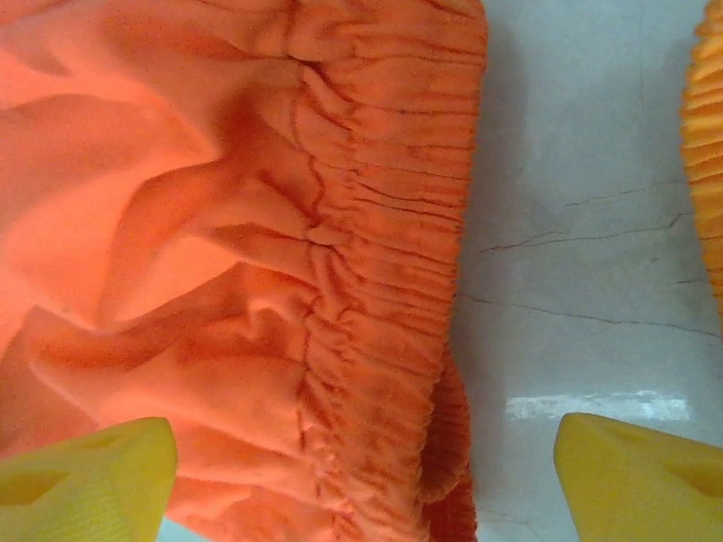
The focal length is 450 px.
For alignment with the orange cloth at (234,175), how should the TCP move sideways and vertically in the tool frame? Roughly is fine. 39 mm to the left / 39 mm up.
